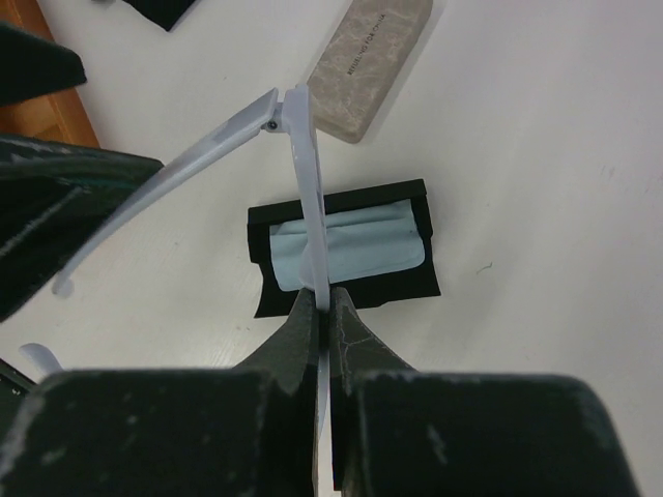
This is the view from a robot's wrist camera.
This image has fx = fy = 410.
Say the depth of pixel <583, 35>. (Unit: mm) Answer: 377 mm.
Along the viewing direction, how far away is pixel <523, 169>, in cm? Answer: Roughly 36.7 cm from the viewpoint.
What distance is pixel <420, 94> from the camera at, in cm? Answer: Roughly 39.0 cm from the viewpoint.
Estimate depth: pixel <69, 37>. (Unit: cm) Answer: 45.5 cm.
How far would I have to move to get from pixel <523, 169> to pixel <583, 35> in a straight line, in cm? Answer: They're about 14.3 cm apart.
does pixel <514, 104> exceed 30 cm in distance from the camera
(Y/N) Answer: Y
